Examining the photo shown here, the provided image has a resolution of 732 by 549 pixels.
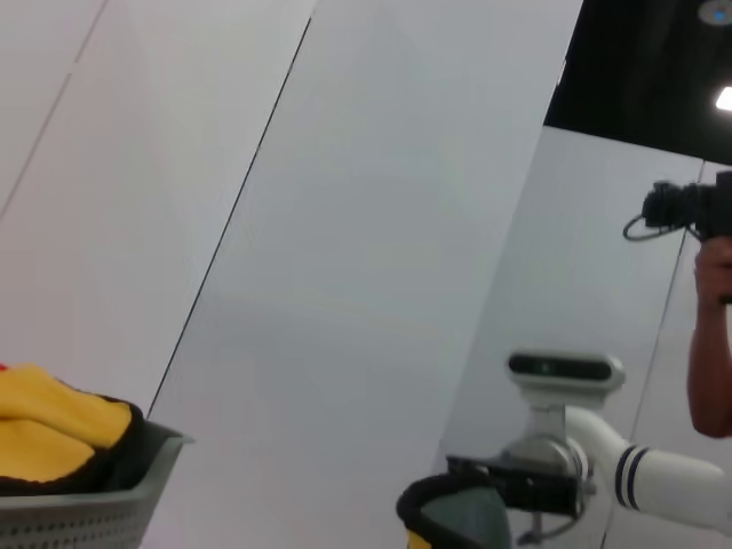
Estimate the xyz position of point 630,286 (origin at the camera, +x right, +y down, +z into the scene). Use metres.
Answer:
(0.622, 0.020, 1.604)

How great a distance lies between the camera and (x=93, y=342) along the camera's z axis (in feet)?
2.661

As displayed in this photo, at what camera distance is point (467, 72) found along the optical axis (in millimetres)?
1076

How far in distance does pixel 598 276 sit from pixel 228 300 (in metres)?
0.969

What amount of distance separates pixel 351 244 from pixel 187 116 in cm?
29.3

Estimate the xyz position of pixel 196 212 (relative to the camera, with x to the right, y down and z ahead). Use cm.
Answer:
(-22.0, -8.9, 94.9)

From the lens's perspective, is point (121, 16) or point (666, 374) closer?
point (121, 16)

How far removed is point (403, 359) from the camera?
977 millimetres

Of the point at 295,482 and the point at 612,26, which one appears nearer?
the point at 295,482

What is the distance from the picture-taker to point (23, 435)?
0.459 meters

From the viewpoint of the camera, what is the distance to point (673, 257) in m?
1.606

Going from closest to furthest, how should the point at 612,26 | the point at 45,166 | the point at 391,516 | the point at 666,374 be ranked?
1. the point at 45,166
2. the point at 391,516
3. the point at 666,374
4. the point at 612,26

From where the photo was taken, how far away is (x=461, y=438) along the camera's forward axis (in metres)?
1.576

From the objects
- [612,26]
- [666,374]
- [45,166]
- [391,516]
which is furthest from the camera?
[612,26]

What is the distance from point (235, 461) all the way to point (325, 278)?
28.2cm

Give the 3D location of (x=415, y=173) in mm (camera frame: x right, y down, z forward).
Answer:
(86, -156, 1041)

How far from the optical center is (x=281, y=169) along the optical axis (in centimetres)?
104.6

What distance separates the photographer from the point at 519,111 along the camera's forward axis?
3.474ft

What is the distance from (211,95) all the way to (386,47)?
319 millimetres

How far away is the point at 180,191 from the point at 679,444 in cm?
118.5

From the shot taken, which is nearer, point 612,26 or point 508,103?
point 508,103

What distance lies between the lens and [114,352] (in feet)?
2.811

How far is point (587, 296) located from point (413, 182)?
752 millimetres
